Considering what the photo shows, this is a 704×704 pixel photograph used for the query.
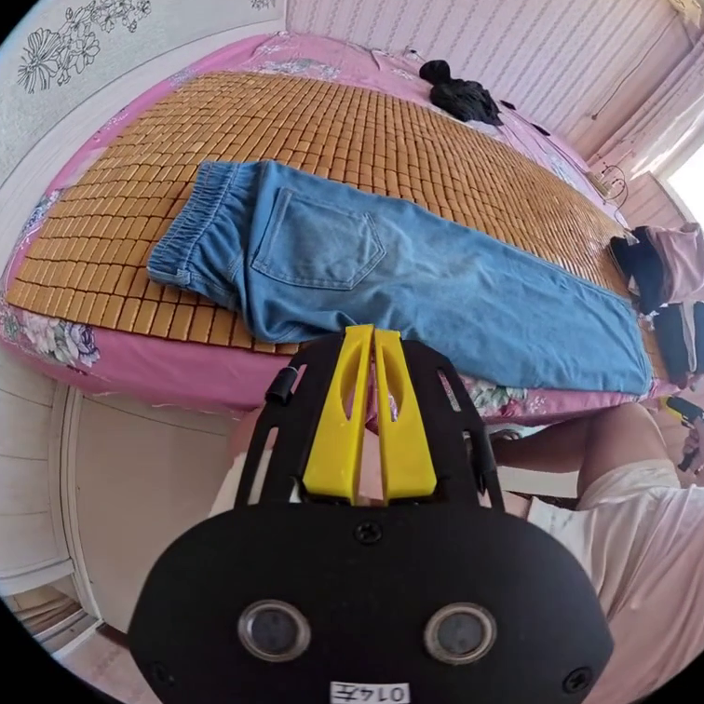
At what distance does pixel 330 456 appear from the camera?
0.071 m

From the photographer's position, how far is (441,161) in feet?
1.557

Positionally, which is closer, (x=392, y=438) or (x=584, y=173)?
(x=392, y=438)

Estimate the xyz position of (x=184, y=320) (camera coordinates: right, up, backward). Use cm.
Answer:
(-19.1, 3.1, -26.6)

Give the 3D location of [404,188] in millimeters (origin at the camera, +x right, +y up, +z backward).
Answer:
(91, 295, -411)

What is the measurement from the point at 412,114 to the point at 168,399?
90.0 centimetres

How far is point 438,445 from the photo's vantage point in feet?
0.232

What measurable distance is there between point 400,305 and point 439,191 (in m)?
0.315

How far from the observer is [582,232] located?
0.577 metres

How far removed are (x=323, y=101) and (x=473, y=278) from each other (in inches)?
24.40

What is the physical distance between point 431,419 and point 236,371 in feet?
0.814

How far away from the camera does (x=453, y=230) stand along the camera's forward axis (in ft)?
1.216

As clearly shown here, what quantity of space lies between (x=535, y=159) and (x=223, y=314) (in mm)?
1233

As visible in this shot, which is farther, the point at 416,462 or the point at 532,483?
the point at 532,483

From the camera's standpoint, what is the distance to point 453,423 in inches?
2.99

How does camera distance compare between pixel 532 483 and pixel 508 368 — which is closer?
pixel 508 368

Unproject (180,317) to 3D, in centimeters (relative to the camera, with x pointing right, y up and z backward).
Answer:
(-19.8, 3.5, -26.5)

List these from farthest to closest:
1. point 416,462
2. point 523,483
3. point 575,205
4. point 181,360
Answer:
1. point 523,483
2. point 575,205
3. point 181,360
4. point 416,462

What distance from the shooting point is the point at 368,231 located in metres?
0.324

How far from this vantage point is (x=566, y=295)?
1.337 feet

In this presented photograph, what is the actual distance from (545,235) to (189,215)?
2.394ft

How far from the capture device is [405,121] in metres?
0.524

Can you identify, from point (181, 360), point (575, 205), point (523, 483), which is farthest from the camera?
point (523, 483)
